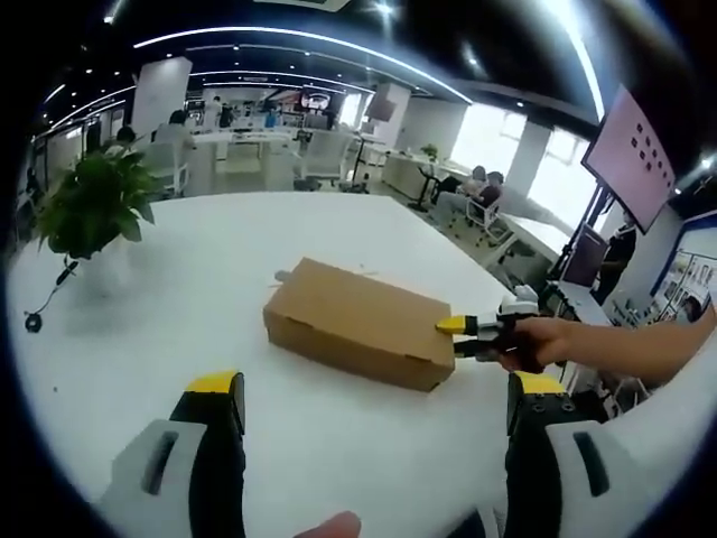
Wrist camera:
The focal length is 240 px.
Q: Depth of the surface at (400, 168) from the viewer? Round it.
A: 427 centimeters.
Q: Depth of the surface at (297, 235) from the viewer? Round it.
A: 67 centimeters.
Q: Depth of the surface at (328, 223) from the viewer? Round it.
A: 79 centimeters.
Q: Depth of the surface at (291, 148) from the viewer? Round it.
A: 253 centimeters.
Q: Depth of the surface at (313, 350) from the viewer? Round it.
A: 35 centimeters.
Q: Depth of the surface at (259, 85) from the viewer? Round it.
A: 397 centimeters.
